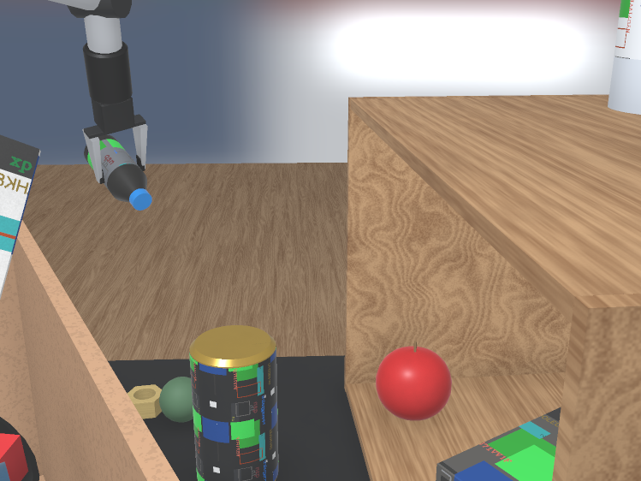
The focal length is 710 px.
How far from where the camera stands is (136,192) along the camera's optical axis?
41.04 inches

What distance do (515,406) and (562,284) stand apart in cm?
49.0

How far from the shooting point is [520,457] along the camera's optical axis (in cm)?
49.6

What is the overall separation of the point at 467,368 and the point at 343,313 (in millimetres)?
1844

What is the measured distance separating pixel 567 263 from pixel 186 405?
1.562 ft

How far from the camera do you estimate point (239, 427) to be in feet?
1.750

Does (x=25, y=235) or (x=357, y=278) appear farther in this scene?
(x=357, y=278)

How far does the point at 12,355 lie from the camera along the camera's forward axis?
0.543 meters

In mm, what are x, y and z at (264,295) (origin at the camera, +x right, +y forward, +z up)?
(-211, 2711, -209)

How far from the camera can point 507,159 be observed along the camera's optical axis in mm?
384

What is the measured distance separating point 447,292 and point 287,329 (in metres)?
1.780

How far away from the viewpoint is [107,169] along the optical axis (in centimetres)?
107.0

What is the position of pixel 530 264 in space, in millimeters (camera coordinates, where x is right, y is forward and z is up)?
(70, 237, -8)

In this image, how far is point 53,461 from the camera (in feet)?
1.621

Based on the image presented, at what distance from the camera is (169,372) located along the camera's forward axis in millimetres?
748

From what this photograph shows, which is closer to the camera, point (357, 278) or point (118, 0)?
point (357, 278)

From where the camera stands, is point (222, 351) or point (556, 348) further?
point (556, 348)

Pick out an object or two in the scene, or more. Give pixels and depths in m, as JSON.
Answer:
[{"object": "bottle", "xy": [121, 174], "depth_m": 1.054}, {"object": "nut", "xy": [146, 400], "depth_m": 0.665}, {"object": "ball", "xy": [177, 400], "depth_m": 0.639}, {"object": "can", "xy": [234, 409], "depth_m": 0.528}]
